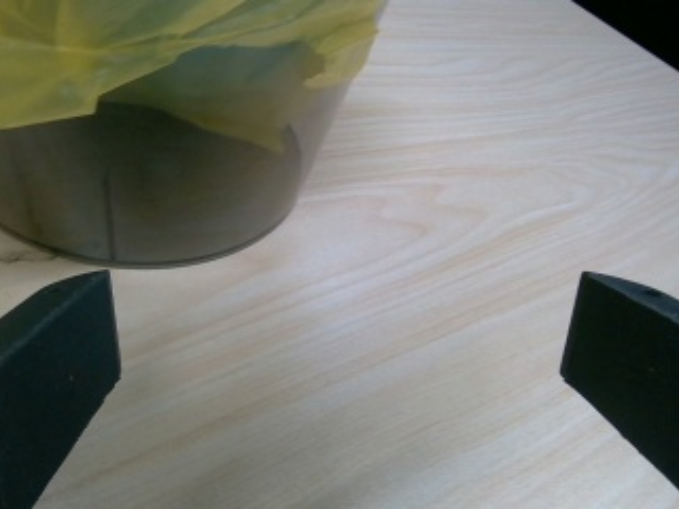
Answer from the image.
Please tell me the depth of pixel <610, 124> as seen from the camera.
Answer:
371 millimeters
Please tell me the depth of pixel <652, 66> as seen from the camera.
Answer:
504 millimeters
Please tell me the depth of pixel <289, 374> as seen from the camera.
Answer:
150 millimeters
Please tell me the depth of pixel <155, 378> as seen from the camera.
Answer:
135 millimeters
